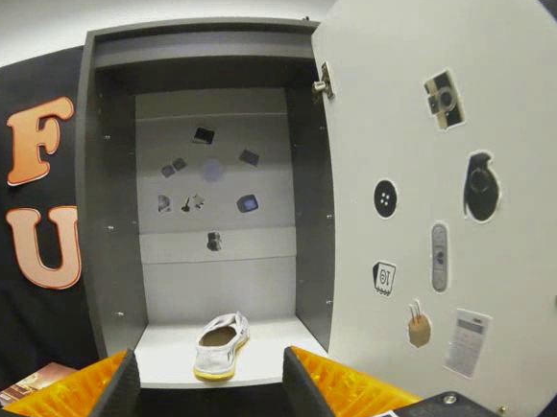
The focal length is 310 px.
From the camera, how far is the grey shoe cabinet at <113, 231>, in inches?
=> 18.6
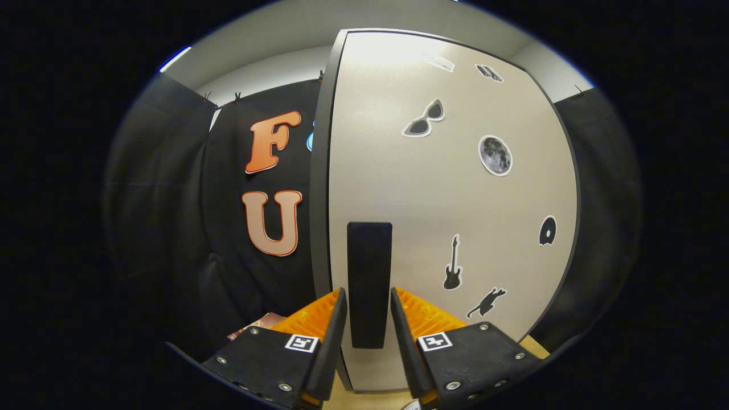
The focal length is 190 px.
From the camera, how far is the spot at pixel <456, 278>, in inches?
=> 6.3
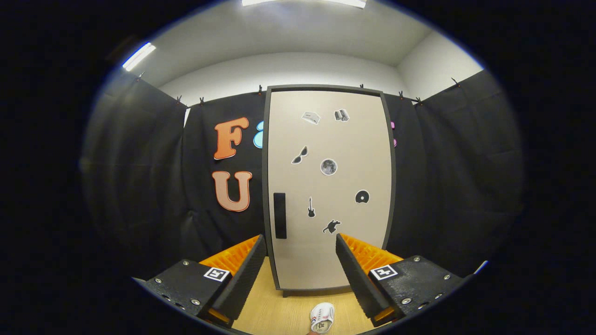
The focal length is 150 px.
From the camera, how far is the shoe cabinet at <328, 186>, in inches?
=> 15.7
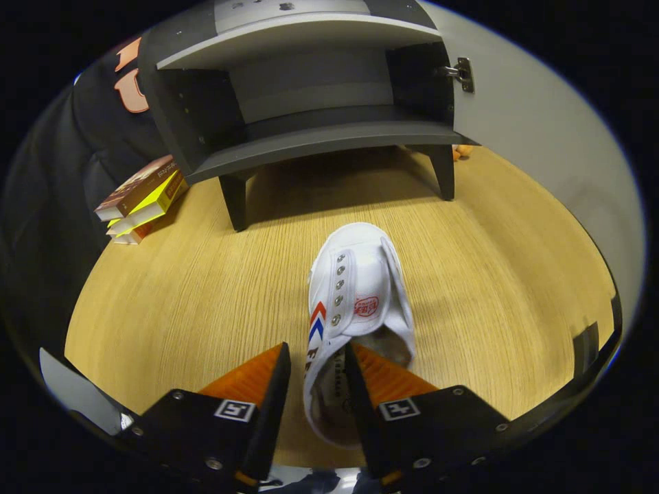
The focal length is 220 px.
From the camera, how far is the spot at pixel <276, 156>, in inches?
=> 6.9
